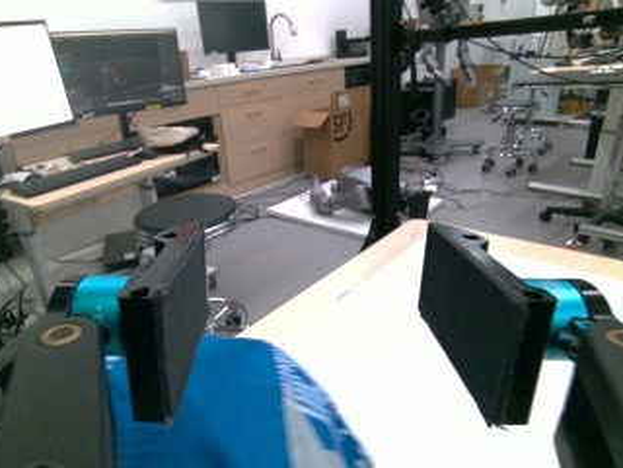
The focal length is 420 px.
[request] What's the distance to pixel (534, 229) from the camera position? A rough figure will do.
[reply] 2.4 m
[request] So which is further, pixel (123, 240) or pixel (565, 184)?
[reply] Pixel (565, 184)
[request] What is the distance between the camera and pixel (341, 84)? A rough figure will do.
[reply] 3.7 m
